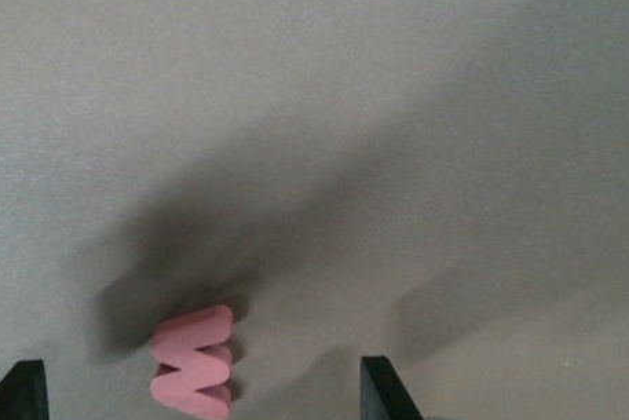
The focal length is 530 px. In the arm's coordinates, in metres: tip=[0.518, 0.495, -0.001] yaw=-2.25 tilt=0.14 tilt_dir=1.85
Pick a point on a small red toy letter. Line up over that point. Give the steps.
Small red toy letter: at (192, 354)
Going straight down, the gripper lands at: (204, 365)
Error right in the image ≈ -0.002 m
Error up in the image ≈ 0.007 m
Image right, in the arm's axes = (cos(yaw), sin(yaw)) = (cos(-2.25), sin(-2.25)) = (-0.628, -0.778)
Image up, in the arm's axes = (-sin(yaw), cos(yaw)) = (0.778, -0.628)
Move = error right × image right + error up × image up = -0.002 × (-0.628, -0.778) + 0.007 × (0.778, -0.628) = (0.007, -0.003) m
Goal = tip + move = (0.518, 0.495) + (0.007, -0.003) = (0.525, 0.492) m
Distance to move = √(0.007² + (-0.003)²) = 0.008 m
Lined up already (within 0.02 m)? 0.008 < 0.02, so yes
